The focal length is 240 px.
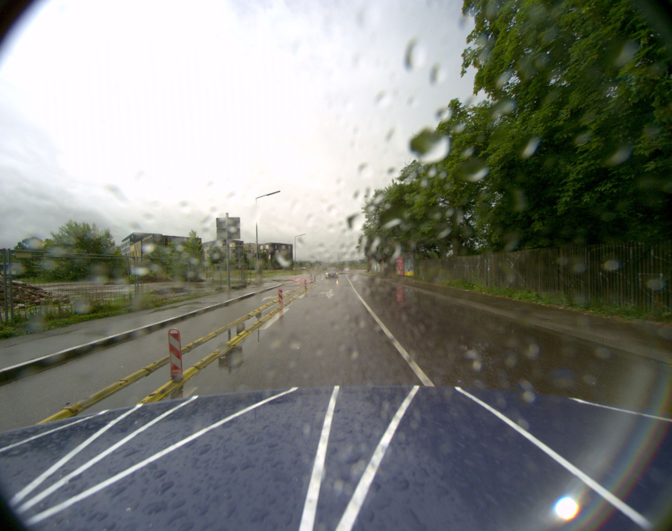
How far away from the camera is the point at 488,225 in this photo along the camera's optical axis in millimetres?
9296

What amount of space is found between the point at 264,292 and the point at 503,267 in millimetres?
13996

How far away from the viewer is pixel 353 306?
9850 mm

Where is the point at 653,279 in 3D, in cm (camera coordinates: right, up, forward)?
(774, -28, 578)

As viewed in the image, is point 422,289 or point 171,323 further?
point 422,289

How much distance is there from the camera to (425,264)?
20.9m

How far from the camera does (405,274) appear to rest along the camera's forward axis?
27.2 meters

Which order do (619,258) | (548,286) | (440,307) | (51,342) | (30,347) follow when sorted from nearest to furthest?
(30,347), (51,342), (619,258), (548,286), (440,307)

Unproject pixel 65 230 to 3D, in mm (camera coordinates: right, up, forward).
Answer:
(-38286, 5297, 33265)

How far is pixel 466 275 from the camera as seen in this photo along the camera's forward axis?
1424 centimetres

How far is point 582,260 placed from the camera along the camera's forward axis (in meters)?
7.40

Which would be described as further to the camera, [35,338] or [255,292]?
[255,292]

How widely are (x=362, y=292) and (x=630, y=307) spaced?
10.8 metres

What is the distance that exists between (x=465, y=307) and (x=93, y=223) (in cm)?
4817

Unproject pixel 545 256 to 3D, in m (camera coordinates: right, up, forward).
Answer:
(7.77, 0.43, 8.81)

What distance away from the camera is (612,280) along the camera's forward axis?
6.68 meters

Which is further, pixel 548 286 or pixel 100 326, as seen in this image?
pixel 548 286

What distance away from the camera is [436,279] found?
60.9ft

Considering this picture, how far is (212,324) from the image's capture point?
7.46 metres

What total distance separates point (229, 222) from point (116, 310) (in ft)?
29.0

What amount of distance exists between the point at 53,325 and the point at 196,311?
3.66 metres

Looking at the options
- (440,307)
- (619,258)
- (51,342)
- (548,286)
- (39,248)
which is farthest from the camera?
(39,248)

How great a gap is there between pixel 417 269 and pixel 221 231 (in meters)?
17.2
